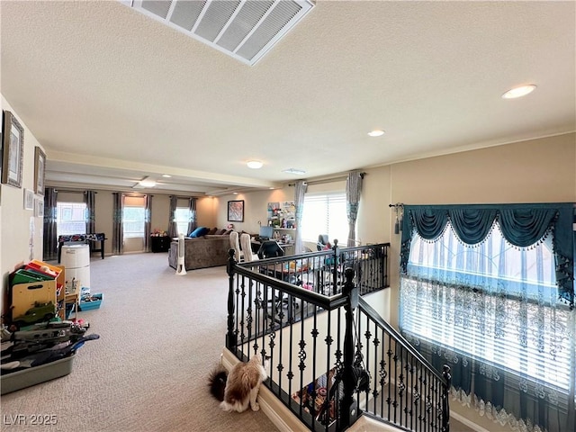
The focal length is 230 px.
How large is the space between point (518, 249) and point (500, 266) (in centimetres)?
29

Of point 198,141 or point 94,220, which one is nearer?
point 198,141

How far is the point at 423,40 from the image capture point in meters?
1.27

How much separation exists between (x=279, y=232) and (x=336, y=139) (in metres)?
4.33

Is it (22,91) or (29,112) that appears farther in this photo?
(29,112)

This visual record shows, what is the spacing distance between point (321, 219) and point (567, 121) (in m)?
4.06

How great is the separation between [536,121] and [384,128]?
1.47 m

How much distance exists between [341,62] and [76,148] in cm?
410

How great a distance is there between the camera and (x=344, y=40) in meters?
1.29

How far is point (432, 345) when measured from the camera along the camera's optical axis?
3564 millimetres

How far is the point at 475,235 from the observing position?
125 inches

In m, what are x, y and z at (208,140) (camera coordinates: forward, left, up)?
(3.09, 1.07, 1.01)

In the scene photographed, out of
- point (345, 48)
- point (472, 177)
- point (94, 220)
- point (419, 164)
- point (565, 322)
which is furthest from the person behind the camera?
point (94, 220)

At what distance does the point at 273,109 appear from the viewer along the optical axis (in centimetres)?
214

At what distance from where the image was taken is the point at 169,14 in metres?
1.12

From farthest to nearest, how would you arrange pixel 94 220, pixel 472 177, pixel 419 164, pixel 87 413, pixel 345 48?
pixel 94 220 → pixel 419 164 → pixel 472 177 → pixel 87 413 → pixel 345 48

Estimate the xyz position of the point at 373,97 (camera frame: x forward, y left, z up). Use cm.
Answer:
(190, -70, 97)

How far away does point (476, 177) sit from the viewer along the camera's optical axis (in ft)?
10.6

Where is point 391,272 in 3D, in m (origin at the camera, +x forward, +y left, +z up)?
(4.20, -1.87, -1.02)

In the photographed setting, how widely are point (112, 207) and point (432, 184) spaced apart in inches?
396

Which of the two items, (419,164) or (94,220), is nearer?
(419,164)

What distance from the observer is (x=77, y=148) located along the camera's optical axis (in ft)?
11.5

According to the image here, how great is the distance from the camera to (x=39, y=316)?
2.32m
